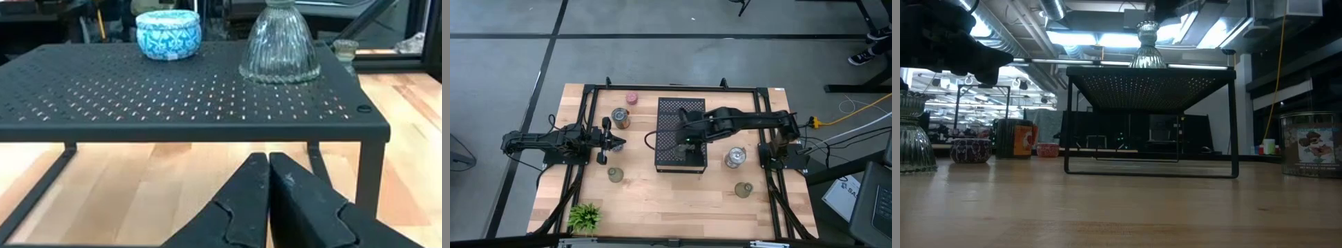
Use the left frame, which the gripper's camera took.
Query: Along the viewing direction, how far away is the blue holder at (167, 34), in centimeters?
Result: 36.7 cm
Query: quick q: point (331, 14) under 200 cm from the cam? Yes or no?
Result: yes
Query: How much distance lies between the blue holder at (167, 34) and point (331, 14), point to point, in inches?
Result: 32.3 in
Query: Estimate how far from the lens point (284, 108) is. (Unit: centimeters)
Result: 26.6 cm
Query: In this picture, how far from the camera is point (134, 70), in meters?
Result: 0.352 m
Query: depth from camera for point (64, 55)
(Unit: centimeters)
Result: 39.7 cm
